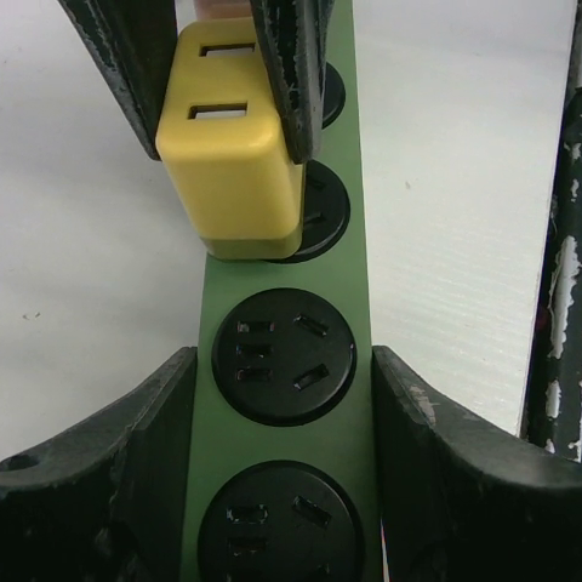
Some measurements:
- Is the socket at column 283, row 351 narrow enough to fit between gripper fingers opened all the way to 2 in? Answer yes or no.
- Yes
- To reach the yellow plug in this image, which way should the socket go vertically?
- Up
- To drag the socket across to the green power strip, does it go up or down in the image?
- Down
